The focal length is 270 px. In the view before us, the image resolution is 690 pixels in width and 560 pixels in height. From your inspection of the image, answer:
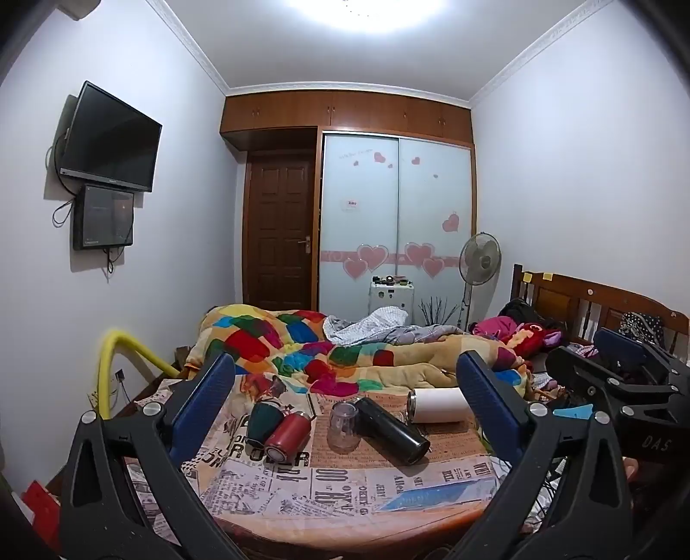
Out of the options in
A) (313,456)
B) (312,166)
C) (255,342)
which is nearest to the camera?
(313,456)

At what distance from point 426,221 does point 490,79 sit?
5.245ft

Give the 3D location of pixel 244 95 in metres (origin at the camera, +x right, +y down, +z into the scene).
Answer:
(-1.062, -1.895, 2.133)

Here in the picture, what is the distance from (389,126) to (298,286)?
2014 mm

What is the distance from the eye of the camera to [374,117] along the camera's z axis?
7.297ft

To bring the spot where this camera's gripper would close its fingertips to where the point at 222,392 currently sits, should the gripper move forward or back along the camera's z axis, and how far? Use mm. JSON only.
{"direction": "back", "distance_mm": 29}

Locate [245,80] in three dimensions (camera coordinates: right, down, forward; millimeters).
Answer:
(-1001, -1963, 1951)

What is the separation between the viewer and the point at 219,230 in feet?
8.295

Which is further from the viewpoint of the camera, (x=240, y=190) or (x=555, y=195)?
(x=240, y=190)

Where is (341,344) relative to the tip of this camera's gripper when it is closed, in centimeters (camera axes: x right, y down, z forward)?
(-2.2, 26.9, 104.8)

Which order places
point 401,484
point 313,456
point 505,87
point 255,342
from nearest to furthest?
point 401,484 < point 313,456 < point 255,342 < point 505,87

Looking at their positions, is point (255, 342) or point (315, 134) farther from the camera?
point (315, 134)

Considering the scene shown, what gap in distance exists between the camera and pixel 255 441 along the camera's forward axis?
0.433 metres

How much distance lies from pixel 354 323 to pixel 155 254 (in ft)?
4.530

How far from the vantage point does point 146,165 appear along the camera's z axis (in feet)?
3.678

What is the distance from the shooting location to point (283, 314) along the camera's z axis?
4.671ft

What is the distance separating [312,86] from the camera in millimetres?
2130

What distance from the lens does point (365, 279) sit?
246.9 centimetres

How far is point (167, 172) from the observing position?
1.456 m

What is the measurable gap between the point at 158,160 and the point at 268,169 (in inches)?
67.09

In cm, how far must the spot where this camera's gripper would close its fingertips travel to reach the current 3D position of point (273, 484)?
43.3

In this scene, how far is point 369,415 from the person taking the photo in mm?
512

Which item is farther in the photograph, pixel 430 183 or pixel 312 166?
pixel 312 166

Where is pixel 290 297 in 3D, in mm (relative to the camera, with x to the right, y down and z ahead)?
(-666, 238, 3092)

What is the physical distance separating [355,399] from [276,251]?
2515 mm

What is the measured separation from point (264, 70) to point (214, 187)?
126.2 centimetres

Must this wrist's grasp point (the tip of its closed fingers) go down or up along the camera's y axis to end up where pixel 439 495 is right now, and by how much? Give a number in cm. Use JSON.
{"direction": "down", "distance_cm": 35.2}
